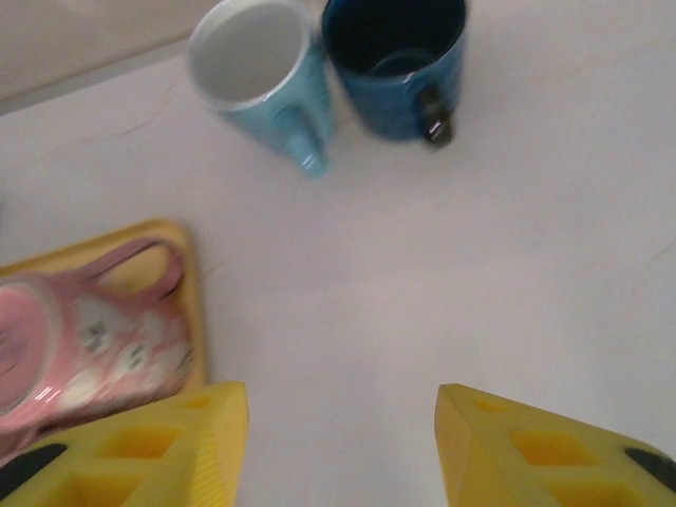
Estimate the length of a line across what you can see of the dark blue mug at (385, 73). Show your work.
Physical size ≈ 7.6 cm
Opposite edges: (338, 73), (461, 73)
Apparent size = 461 - 338 = 123 px
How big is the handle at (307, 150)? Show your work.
Physical size ≈ 4.5 cm
Opposite edges: (284, 109), (321, 175)
Apparent size = sqrt((321 - 284)^2 + (175 - 109)^2) = 76 px
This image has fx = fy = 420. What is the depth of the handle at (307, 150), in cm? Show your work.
Distance from the camera = focal length * physical size / apparent size = 420 * 4.5 / 76 = 24.9 cm
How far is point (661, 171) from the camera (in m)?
0.27
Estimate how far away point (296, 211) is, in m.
0.33
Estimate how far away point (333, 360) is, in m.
0.29
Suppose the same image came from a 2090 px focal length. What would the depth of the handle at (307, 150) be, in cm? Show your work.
Distance from the camera = focal length * physical size / apparent size = 2090 * 4.5 / 76 = 123.8 cm
